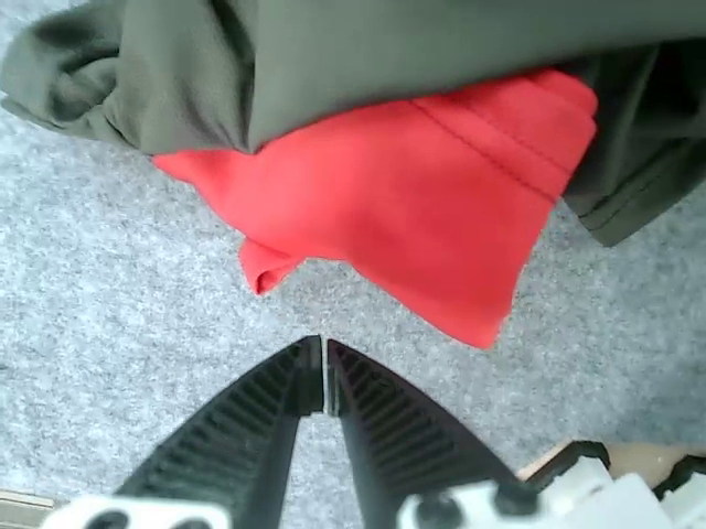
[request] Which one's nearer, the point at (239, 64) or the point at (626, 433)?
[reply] The point at (239, 64).
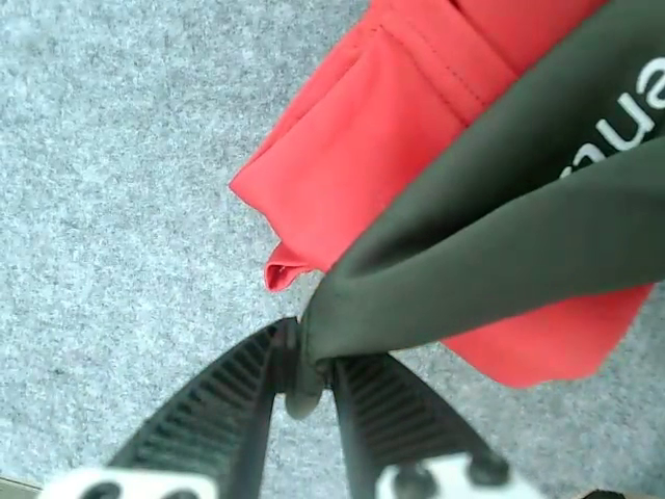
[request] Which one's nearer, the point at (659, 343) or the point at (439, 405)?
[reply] The point at (439, 405).
